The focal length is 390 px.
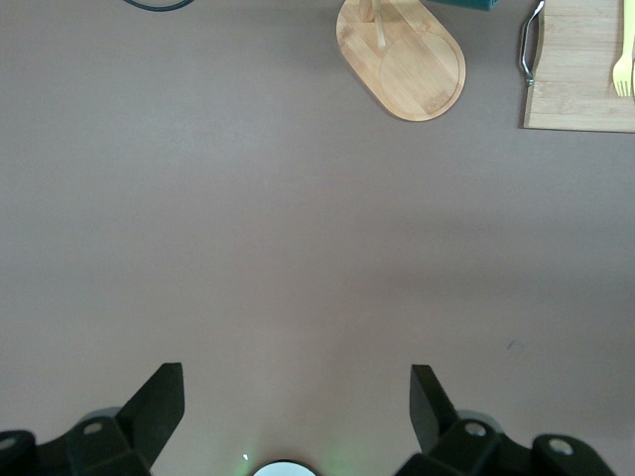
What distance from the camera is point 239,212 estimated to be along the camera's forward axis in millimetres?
628

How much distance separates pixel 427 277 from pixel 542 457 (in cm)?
55.8

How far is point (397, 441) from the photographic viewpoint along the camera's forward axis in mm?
695

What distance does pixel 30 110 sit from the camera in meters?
0.606

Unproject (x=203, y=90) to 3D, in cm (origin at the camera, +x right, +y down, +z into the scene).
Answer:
(-18.1, -23.6, 59.5)

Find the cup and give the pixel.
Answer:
(465, 3)

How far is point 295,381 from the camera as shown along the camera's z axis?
0.679 metres

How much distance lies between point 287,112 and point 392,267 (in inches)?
11.81

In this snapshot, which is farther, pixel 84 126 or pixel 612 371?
pixel 612 371

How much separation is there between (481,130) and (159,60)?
511 millimetres

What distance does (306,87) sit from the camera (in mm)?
591

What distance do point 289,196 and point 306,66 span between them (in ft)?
0.657

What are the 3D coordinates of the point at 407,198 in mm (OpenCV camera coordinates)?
(139, -70, 617)

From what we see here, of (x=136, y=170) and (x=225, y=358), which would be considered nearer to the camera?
(x=136, y=170)

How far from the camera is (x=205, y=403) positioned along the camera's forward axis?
69.1 cm

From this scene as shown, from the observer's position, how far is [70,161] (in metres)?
0.619

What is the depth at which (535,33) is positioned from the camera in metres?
0.564
